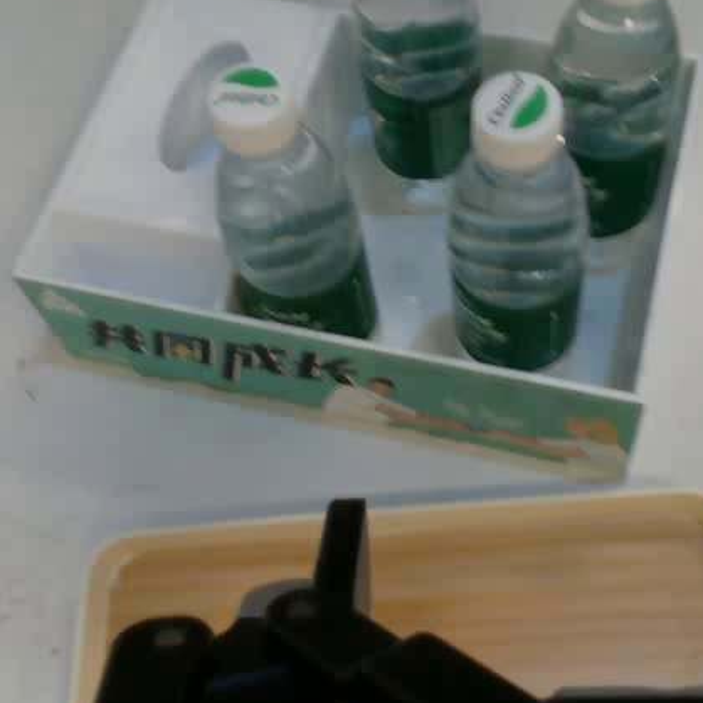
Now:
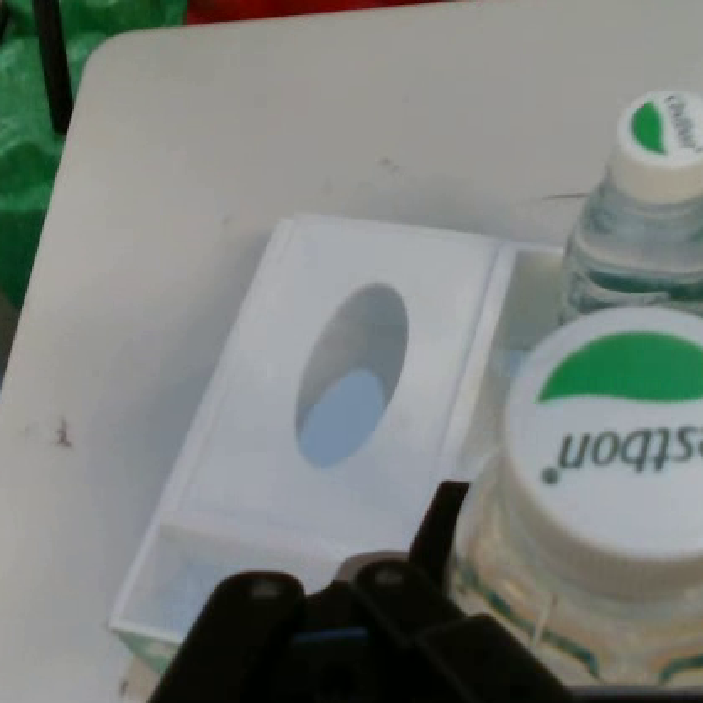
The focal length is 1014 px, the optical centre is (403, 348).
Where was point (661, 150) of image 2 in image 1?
out of view
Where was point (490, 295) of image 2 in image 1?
[310, 54]
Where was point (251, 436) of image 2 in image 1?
[117, 158]
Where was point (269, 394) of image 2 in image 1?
[133, 128]
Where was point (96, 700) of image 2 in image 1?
[3, 373]
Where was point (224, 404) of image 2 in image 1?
[97, 135]
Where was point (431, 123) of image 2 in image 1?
out of view
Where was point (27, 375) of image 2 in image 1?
out of view
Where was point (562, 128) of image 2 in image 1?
out of view
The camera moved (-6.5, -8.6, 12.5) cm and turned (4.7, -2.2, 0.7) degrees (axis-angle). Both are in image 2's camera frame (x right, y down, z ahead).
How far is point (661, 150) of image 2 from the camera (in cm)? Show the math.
Same point in image 1: out of view, so can't triangulate
Depth ~ 30.7 cm
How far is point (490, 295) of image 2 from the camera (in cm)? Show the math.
Same point in image 1: (310, 54)
Lens distortion: small
Without the rotation = (310, 54) rotated by (-4.7, 2.2, -0.7) degrees = (348, 144)
Disparity in y = 144 - 295 = -151 px
Pixels from centre = 144 - 348 = -204 px
Depth = (focal length * move down - pixels from centre * move ahead) / disparity = (1014 * (-8.6) - (-204) * 12.5) / (-151) = (-8720.4 - (-2550)) / (-151) = -6170.4 / (-151) = 40.9 cm
